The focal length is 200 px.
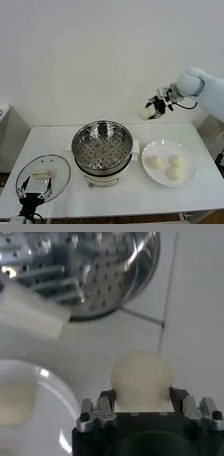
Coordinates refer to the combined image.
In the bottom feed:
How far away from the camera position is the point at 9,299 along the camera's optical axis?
265 millimetres

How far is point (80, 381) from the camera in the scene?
0.483 metres

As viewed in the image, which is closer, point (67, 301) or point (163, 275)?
point (67, 301)

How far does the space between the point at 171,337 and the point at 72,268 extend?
1.203 ft

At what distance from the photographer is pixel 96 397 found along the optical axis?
0.492 meters

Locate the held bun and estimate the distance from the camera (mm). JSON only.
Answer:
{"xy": [141, 375], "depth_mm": 220}

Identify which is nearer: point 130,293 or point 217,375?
point 130,293

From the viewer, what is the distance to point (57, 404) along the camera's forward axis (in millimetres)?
445

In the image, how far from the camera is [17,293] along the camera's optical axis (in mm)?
268

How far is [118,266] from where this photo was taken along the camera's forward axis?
38.1 centimetres

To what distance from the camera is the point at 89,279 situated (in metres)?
0.368

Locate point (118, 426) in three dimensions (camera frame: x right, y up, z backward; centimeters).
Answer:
(0.6, -6.1, -14.7)

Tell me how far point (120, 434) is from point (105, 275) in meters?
0.308

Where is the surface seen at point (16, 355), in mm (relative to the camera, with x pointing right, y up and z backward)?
(-197, -24, -441)

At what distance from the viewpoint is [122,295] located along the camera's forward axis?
35.8cm

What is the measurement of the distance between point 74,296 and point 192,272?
1.636 ft

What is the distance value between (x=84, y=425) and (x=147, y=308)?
1.608 feet

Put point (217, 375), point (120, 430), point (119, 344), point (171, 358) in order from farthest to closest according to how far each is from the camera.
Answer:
point (217, 375)
point (171, 358)
point (119, 344)
point (120, 430)
